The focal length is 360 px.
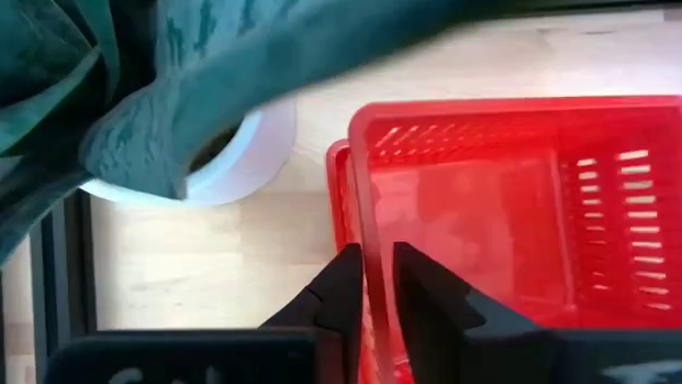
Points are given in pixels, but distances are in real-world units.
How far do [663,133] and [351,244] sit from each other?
0.142m

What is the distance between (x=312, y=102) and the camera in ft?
0.710

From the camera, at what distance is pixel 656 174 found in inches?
5.88

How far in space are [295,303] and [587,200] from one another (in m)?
0.177

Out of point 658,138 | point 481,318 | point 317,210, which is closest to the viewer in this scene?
point 481,318

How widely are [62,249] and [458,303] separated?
235mm

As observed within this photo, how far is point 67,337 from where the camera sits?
205 mm

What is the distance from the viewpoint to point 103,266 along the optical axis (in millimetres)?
215

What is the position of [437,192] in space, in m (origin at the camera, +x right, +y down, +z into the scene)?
(0.050, 0.000, 0.183)

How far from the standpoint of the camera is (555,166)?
0.191 metres

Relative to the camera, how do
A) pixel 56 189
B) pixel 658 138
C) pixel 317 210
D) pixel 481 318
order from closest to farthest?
1. pixel 481 318
2. pixel 56 189
3. pixel 658 138
4. pixel 317 210

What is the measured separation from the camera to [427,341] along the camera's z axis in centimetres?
7.4

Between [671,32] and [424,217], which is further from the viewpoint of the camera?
[671,32]

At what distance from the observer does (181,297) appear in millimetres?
213

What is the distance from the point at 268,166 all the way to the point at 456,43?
0.134 metres

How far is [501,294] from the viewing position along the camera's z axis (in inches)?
7.40

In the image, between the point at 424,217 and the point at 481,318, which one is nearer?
the point at 481,318

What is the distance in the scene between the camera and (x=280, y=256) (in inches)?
8.37

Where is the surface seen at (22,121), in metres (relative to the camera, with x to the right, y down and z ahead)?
(-0.064, -0.014, 0.071)

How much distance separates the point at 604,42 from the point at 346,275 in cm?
23.4

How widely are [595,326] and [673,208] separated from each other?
0.232 feet

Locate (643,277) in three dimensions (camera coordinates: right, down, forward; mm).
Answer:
(140, 40, 161)

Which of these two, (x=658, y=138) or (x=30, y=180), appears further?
(x=658, y=138)
